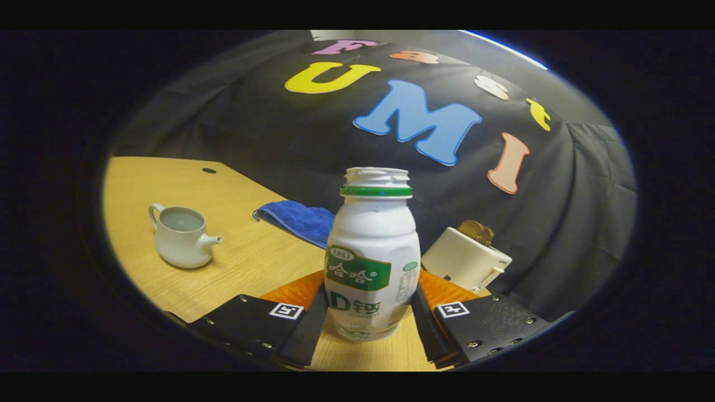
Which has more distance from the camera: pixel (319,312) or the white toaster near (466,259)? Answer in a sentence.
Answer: It's the white toaster near (466,259).
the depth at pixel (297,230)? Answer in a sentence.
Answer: Its depth is about 13.2 inches.
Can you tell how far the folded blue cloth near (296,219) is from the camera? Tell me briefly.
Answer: Roughly 14.2 inches from the viewpoint.
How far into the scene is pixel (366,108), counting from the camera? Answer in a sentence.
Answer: It's 16.4 inches away.
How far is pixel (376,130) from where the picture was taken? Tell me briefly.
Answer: Close to 17.2 inches.
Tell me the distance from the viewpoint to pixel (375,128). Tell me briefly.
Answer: Close to 17.1 inches.
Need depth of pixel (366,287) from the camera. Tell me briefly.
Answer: 3.4 inches, roughly.
